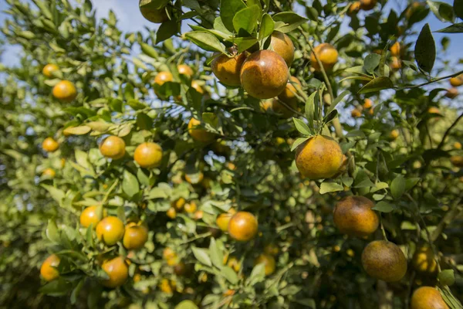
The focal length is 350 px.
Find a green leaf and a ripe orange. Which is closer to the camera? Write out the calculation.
Green leaf: at (425, 49), depth ≈ 49.1 cm
Ripe orange: at (264, 74), depth ≈ 44.0 cm
Compare the depths: 44.0 < 49.1
Answer: ripe orange
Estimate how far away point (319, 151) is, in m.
0.507
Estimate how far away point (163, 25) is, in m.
0.605
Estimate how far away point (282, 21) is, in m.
0.489
